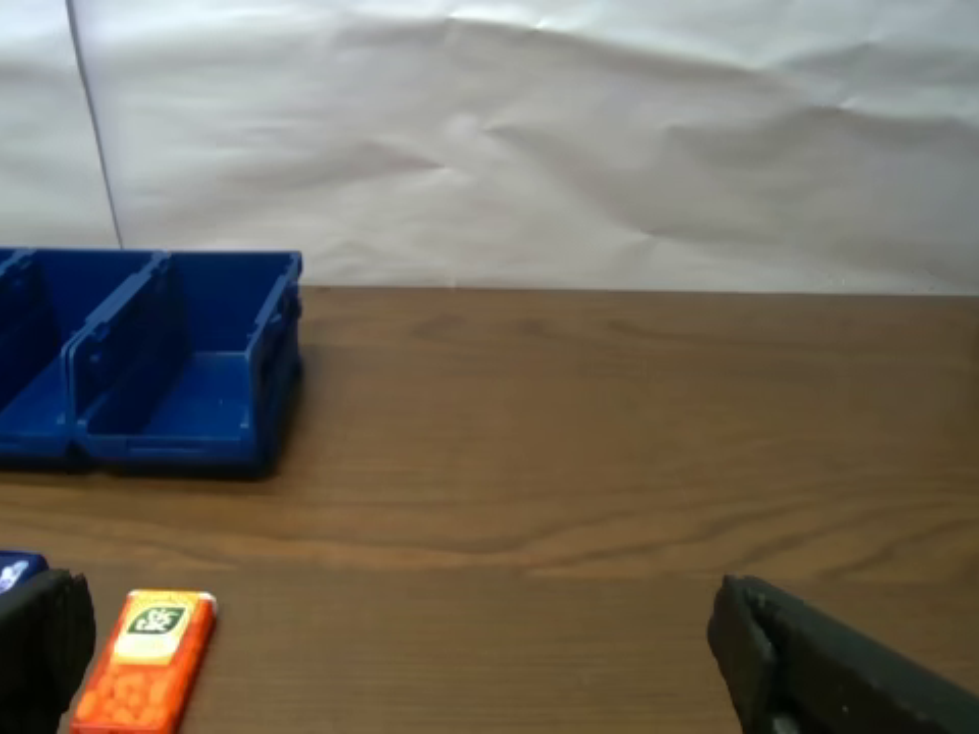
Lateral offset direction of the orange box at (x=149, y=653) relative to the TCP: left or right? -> left
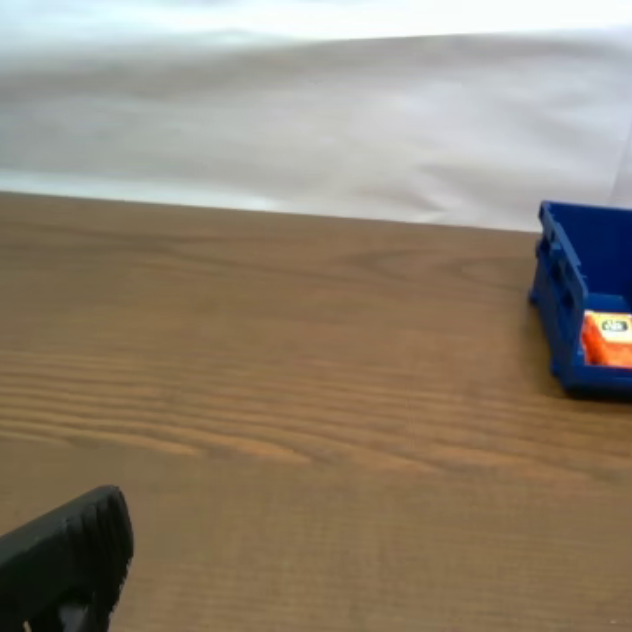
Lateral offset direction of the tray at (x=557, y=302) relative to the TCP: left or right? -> right
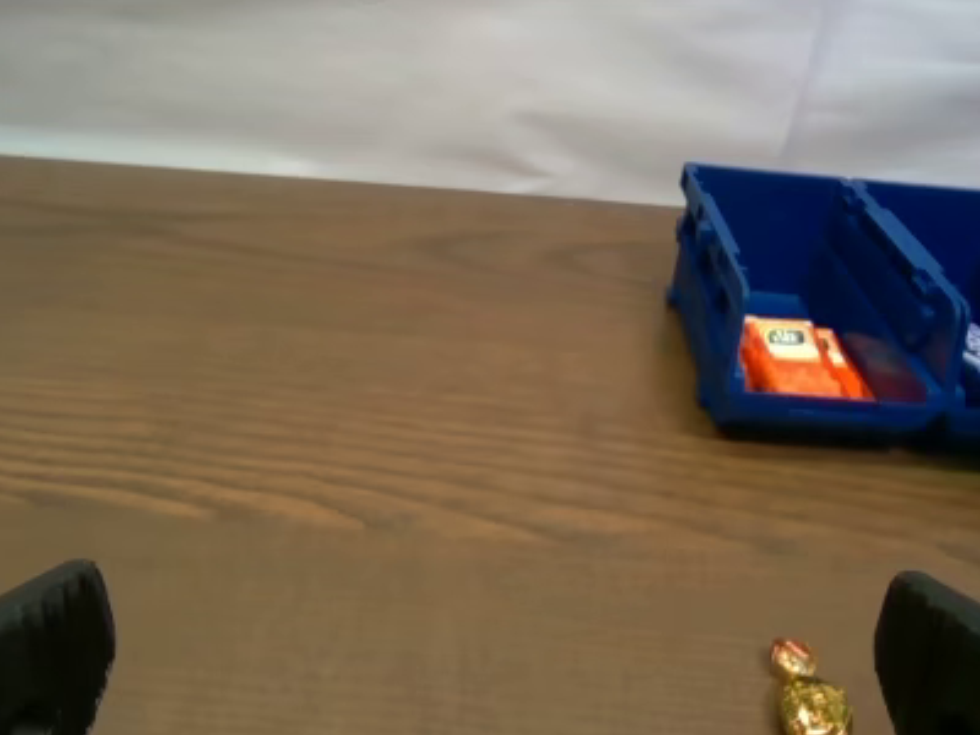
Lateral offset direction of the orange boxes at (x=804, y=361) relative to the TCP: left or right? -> right
